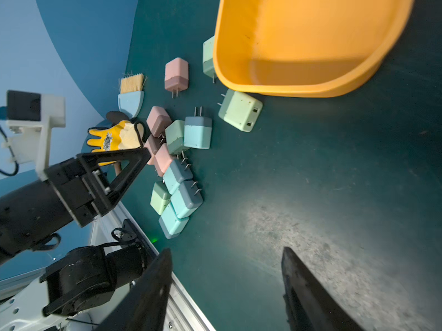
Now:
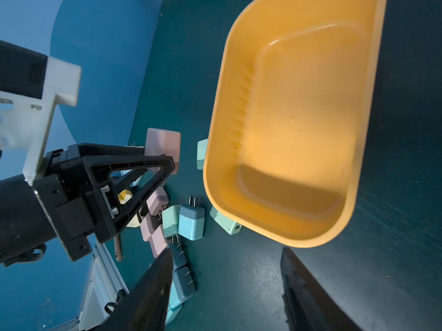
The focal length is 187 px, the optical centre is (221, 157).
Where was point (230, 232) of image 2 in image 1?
[241, 127]
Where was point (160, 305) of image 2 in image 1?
on the gripper
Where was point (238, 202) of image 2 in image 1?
hidden
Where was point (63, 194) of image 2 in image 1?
moved
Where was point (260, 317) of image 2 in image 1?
[272, 209]
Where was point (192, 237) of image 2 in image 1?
[199, 145]
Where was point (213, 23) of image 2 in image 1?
out of view
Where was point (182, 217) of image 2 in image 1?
[188, 127]
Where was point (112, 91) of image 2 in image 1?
[104, 10]
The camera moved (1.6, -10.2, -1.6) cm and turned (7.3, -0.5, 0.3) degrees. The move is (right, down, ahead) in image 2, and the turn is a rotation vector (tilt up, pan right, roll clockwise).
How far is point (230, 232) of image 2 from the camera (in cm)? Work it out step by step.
Same point in image 1: (241, 127)
Lens distortion: small, but non-square pixels can throw off triangulation
Depth ≈ 25.6 cm
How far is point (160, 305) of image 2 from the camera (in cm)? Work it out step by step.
Same point in image 1: it moves with the camera, so can't triangulate
Depth ≈ 8.5 cm
